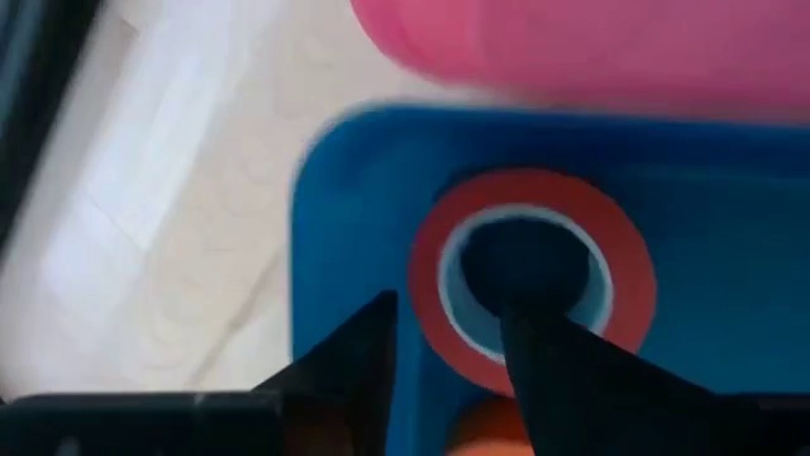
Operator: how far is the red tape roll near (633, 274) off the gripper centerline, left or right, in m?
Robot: right by 0.044 m
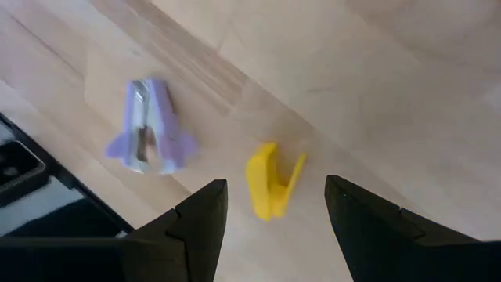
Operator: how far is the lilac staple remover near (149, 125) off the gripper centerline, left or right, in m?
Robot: left by 0.067 m
